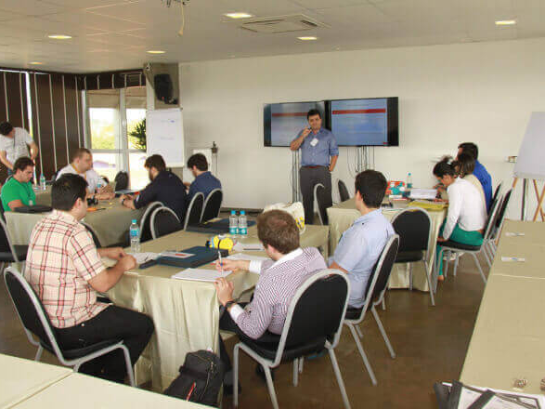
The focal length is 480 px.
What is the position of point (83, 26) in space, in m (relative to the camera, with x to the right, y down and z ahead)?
(-2.22, -2.08, 5.62)

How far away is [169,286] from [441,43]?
6.17 metres

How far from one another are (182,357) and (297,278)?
2.66ft

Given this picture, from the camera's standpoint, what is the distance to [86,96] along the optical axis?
10.7 metres

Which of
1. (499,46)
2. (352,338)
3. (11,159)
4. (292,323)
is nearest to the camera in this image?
(292,323)

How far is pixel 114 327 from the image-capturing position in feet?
7.81

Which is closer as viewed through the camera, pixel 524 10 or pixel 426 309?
pixel 426 309

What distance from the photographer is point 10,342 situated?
3.43 meters

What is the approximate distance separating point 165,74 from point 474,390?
854cm

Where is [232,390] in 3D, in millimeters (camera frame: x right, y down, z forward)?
(-223, 1040, 2691)

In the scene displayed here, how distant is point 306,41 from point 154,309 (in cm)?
533

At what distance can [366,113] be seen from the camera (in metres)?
7.66

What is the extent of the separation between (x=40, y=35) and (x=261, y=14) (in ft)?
10.0

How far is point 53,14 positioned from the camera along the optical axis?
5.01m

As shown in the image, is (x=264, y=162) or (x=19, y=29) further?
(x=264, y=162)

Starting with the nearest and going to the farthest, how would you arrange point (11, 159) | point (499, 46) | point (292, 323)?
point (292, 323), point (499, 46), point (11, 159)

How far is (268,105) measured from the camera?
8359 mm

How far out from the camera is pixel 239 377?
2894mm

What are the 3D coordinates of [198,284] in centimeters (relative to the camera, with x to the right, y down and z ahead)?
(-37, 40, 239)

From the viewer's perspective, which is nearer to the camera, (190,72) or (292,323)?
(292,323)

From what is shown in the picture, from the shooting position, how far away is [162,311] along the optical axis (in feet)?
8.27

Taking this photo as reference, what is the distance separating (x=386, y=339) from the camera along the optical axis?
10.4 ft

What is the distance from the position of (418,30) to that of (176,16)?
3.02m
